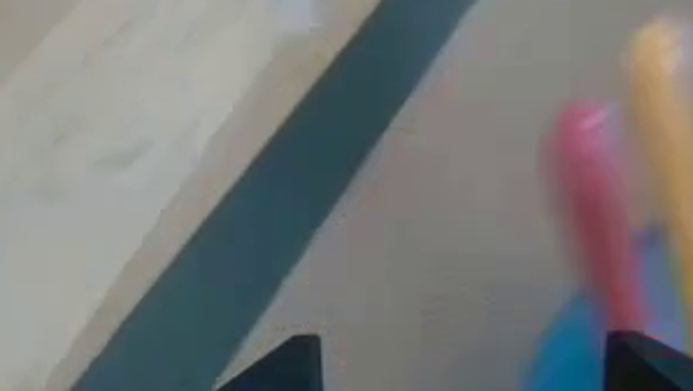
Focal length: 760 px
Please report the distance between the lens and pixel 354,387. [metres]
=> Pixel 354,387 sits about 0.191 m away.
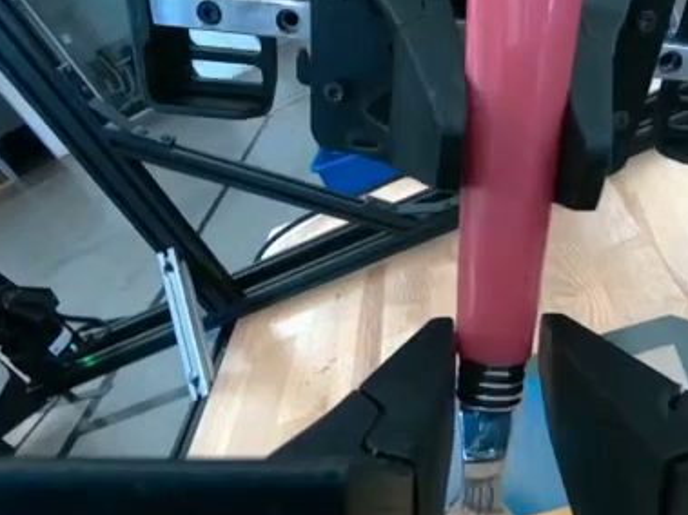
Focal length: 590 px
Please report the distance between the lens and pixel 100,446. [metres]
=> Pixel 100,446 sits about 2.420 m away.
